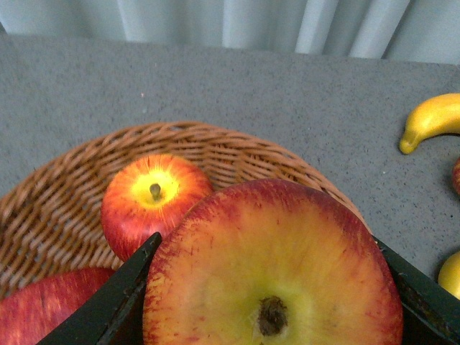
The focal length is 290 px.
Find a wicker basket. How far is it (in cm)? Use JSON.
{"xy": [52, 233], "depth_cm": 18.7}
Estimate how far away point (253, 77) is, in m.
0.36
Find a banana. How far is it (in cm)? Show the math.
Pixel: (435, 116)
Edges: (422, 102), (435, 135)
Apparent span = √((435 − 422)² + (135 − 102)²) = 35 px
Actual span ≈ 3.8 cm
Distance from the camera = focal length × actual span ÷ apparent span = 290 × 3.8 ÷ 35 = 31.5 cm
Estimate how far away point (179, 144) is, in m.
0.21
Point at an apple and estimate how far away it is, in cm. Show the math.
Pixel: (269, 262)
Edges: (152, 261), (385, 261)
Apparent span = 385 − 152 = 233 px
Actual span ≈ 5.8 cm
Distance from the camera = focal length × actual span ÷ apparent span = 290 × 5.8 ÷ 233 = 7.2 cm
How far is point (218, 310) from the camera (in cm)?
6.3
